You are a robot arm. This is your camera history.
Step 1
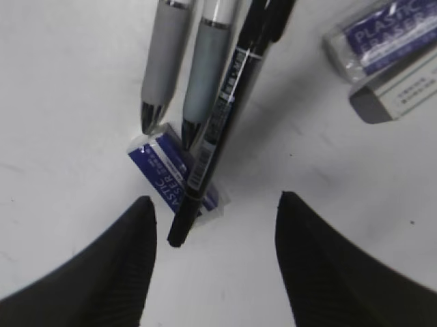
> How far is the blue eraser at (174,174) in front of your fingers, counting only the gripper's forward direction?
3.0 centimetres
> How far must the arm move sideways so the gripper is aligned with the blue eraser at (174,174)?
1.8 centimetres left
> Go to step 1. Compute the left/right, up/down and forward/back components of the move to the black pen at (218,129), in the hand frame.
0.1 centimetres right, 2.6 centimetres up and 2.6 centimetres forward
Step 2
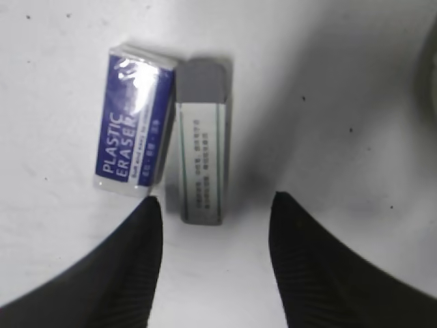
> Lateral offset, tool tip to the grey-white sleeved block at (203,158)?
0.4 centimetres left
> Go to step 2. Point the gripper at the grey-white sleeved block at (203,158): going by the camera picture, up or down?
Up
